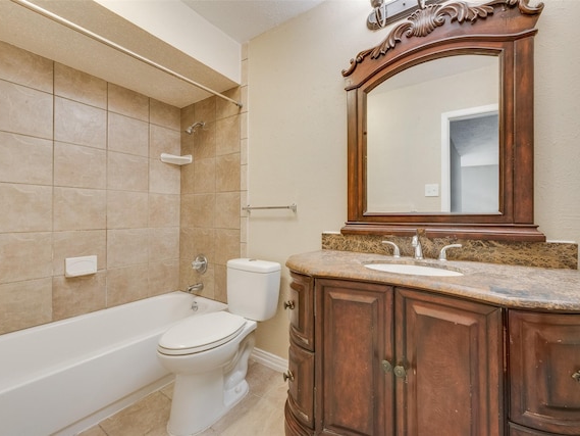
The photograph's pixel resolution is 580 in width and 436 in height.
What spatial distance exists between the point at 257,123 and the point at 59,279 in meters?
1.70

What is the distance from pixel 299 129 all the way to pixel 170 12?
1.00 m

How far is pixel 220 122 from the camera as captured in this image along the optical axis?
2.12m

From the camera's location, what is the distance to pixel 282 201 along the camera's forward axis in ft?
5.77

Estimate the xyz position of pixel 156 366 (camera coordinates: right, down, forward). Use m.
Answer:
(-0.82, 0.92, 1.63)

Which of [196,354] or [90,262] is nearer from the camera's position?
[196,354]

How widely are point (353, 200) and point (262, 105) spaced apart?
3.31 feet

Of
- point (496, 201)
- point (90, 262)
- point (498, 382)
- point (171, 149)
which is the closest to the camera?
point (498, 382)

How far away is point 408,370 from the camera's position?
2.55 ft

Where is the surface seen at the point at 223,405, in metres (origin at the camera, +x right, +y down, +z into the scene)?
(-0.36, 1.04, 1.43)

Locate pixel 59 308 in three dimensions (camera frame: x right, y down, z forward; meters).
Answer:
(-1.52, 0.60, 1.77)

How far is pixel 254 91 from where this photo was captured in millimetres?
1909

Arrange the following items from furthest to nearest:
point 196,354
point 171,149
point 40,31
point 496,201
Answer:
point 171,149 > point 40,31 > point 196,354 > point 496,201

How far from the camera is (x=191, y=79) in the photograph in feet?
6.30

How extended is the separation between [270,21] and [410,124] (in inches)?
47.3

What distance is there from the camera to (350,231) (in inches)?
55.6

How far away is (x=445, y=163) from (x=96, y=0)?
1829 millimetres

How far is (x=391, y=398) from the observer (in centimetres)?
81

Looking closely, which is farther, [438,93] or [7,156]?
[7,156]

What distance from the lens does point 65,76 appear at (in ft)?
5.90

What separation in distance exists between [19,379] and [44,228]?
0.87 meters

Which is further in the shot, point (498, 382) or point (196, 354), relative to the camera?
point (196, 354)

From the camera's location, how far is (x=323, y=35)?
5.12 feet
